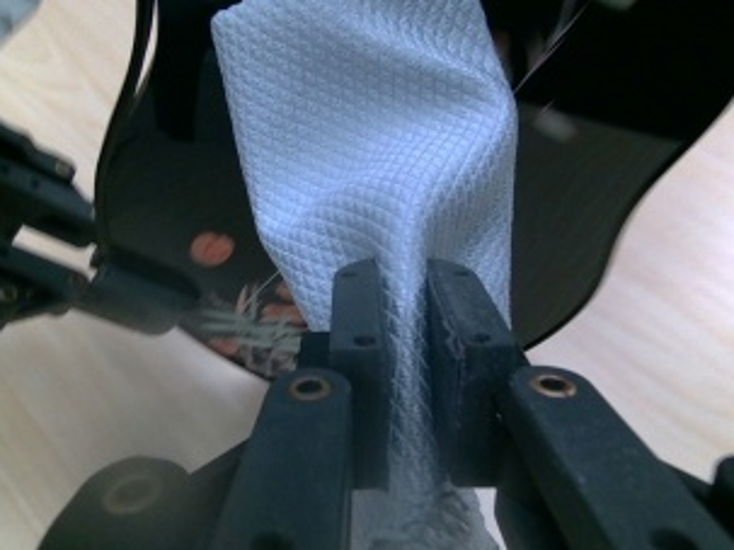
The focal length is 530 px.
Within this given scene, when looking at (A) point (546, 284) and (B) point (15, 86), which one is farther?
(B) point (15, 86)

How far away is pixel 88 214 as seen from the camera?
0.200m

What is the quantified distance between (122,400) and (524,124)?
238 millimetres

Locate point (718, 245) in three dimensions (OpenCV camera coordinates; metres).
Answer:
(0.219, -0.018, 0.331)

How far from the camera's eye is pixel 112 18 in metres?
0.417

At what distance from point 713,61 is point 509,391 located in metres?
0.132

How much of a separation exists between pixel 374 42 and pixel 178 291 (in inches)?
5.23

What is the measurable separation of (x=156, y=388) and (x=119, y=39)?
0.945 feet

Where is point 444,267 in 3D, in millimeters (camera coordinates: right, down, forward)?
(13, -1, 92)

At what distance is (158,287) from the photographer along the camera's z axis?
0.196m

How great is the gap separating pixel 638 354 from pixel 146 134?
0.273 m

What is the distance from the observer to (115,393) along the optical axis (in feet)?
0.903

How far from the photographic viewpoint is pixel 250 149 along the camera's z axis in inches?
4.66

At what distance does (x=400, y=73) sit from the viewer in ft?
0.354

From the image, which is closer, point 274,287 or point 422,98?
point 422,98

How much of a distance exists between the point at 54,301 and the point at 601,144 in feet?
0.614

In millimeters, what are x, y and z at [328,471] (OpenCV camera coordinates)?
(-4, 20, 55)

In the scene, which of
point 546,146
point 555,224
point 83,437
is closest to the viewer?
point 546,146

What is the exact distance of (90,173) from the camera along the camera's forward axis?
1.122ft

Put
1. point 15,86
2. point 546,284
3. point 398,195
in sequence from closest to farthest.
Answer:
point 398,195, point 546,284, point 15,86

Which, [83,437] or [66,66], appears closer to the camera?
[83,437]

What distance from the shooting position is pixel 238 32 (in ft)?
0.348

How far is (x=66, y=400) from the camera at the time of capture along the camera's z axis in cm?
27.3
